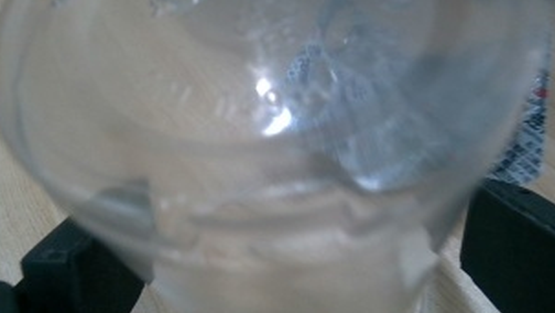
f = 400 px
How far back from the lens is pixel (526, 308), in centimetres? It's 7.1 cm away.
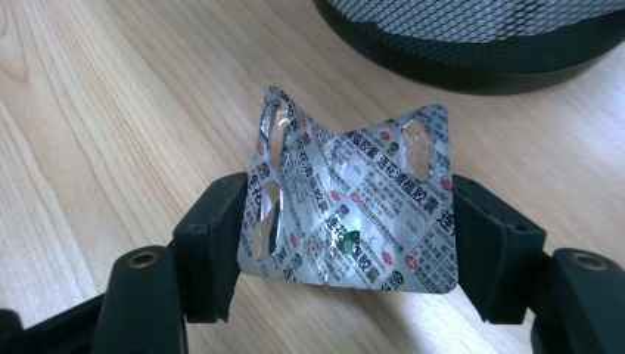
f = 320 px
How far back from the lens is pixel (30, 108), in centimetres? It's 15.6 cm away.
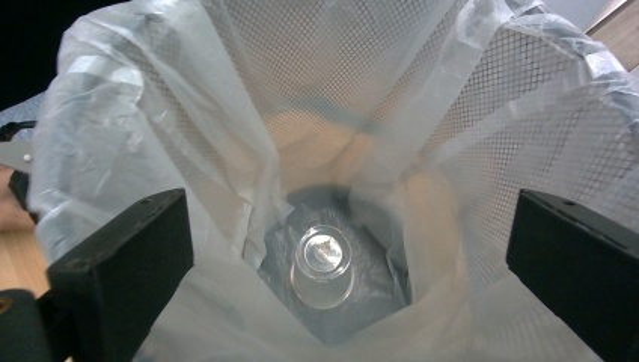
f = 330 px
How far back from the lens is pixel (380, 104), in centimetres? It's 25.7 cm away.
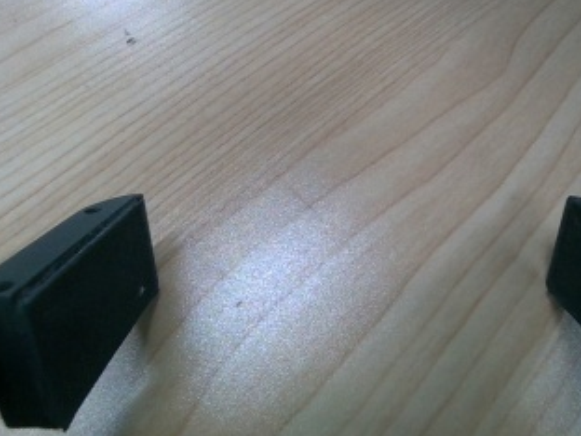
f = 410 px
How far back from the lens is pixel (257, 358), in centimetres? It's 10.5 cm away.
